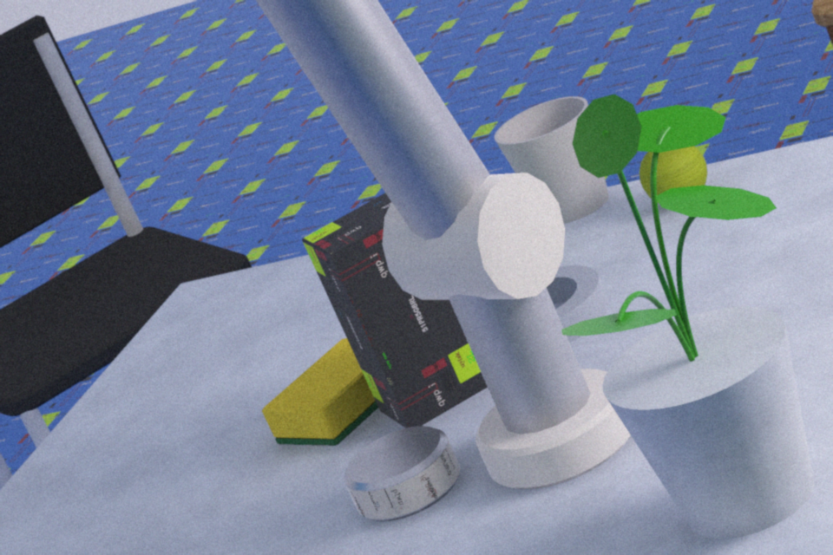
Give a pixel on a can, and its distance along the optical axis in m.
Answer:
(402, 473), 1.788 m

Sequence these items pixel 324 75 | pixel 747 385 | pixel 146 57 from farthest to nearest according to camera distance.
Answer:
1. pixel 146 57
2. pixel 324 75
3. pixel 747 385

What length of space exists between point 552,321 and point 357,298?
20.6 centimetres

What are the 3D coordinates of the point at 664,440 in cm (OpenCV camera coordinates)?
(15.9, 10.5, 155.2)

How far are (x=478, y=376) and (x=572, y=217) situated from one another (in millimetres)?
303

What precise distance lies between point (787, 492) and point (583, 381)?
9.51 inches

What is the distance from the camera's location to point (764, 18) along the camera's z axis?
16.859 ft

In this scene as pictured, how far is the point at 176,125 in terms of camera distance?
20.421 ft

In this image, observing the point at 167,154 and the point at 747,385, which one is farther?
the point at 167,154

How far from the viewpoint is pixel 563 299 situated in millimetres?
2045

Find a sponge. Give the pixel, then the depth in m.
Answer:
[322, 401], 1.967 m

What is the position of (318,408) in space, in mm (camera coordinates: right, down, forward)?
(-79, 106, 1958)

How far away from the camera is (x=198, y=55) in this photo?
6.792 m

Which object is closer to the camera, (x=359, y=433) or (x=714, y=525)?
(x=714, y=525)

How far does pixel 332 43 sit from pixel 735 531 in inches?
16.51

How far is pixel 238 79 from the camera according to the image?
6.389 m

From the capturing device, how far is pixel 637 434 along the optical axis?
1.569m

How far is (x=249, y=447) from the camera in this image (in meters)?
2.033

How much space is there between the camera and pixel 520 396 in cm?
175.0
